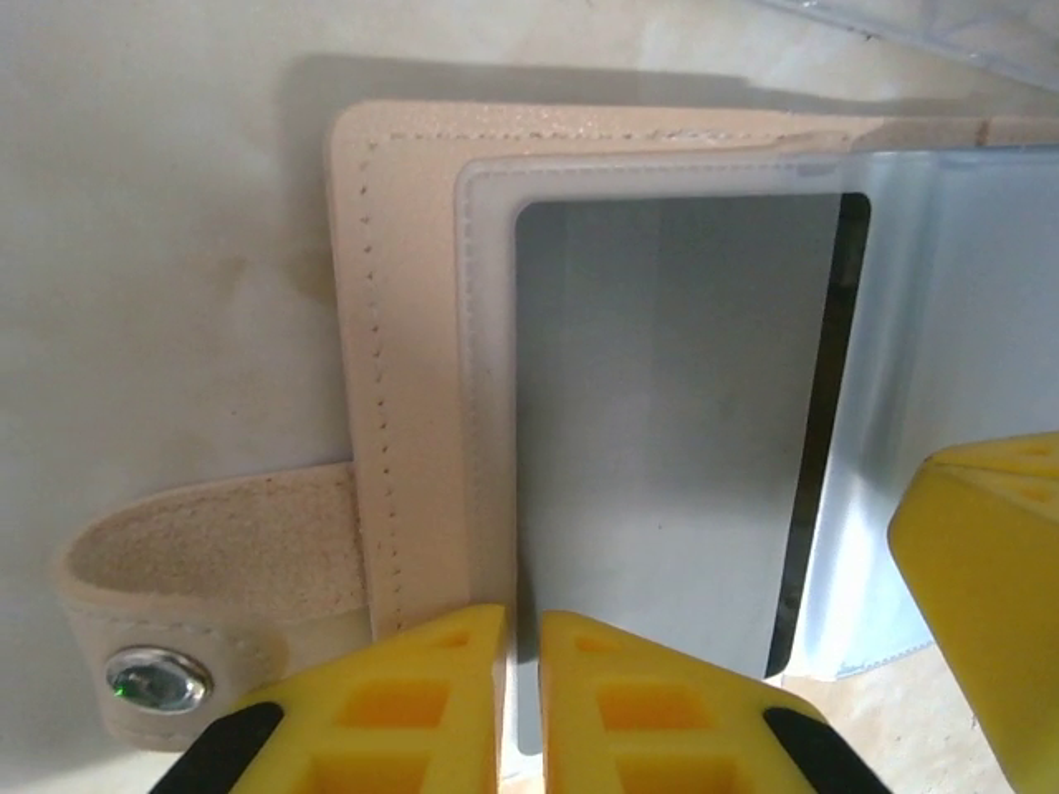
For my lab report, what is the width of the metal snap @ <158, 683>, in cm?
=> 1.2 cm
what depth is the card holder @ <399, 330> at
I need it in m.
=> 0.076 m
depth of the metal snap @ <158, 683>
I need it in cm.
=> 7.6 cm
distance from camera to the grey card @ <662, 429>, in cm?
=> 9.2 cm
